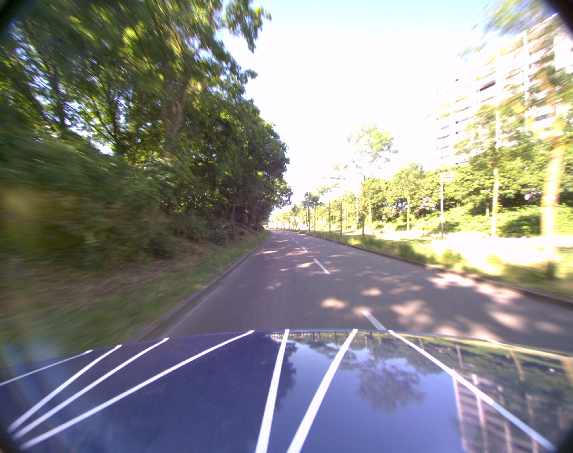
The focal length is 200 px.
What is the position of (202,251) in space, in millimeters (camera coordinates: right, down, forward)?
(-4038, 1080, 9514)

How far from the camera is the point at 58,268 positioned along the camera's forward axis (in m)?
4.20

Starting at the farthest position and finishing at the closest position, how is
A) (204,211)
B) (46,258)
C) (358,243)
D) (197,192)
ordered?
(204,211) → (358,243) → (197,192) → (46,258)

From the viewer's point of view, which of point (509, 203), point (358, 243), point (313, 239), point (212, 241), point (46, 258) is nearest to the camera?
point (46, 258)

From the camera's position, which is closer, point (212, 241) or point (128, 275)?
point (128, 275)

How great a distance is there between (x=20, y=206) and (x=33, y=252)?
100cm

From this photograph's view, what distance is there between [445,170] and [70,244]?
173 ft

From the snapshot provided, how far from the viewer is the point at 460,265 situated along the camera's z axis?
626cm

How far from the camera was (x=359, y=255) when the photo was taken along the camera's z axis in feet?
36.3

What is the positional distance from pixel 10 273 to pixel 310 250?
12.4 m

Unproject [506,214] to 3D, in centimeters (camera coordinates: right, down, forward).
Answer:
(2726, -184, 2512)

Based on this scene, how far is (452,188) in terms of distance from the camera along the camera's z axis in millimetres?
36692

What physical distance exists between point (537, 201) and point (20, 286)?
45403mm

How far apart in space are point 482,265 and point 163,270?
379 inches

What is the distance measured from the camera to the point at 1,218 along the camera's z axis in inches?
183

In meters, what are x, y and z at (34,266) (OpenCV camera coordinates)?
(-5.02, 0.74, 3.99)

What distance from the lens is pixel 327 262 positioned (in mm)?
9232

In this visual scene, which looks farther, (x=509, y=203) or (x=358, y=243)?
(x=509, y=203)

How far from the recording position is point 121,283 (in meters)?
4.61

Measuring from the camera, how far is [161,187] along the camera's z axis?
6271 mm

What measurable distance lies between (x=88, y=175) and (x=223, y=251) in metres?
7.42

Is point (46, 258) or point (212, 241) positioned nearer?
point (46, 258)

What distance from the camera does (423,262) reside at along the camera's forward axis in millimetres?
7132
